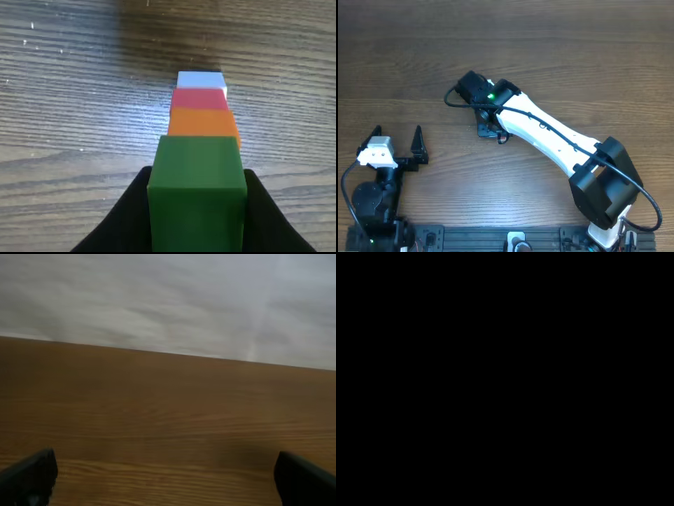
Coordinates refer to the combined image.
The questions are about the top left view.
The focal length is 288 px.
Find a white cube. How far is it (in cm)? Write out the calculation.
Pixel: (201, 79)
Edge pixels: (178, 76), (226, 85)
Span in pixels = sqrt((226 - 178)**2 + (85 - 76)**2) = 49 px
Actual span ~ 2.7 cm
Distance = focal length * actual span / span in pixels = 288 * 2.7 / 49 = 15.9 cm
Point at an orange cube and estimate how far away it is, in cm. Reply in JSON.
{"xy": [203, 126], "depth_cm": 10.9}
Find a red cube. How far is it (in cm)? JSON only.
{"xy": [199, 98], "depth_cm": 13.1}
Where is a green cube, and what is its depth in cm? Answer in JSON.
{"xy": [196, 186], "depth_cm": 7.6}
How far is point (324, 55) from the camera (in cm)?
16.9
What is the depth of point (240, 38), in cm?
16.4
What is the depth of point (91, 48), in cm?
16.4
